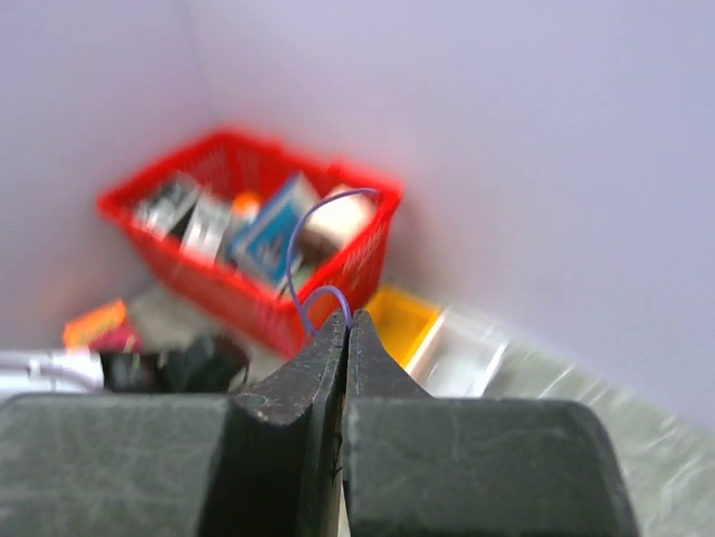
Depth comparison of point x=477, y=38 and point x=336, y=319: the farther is point x=477, y=38.
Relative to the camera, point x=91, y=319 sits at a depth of 823 millimetres.
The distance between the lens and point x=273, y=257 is 748 millimetres.
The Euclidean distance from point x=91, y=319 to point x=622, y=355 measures 942 millimetres.
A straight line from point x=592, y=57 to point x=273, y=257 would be 534 millimetres long.
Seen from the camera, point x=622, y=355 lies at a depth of 701 millimetres.
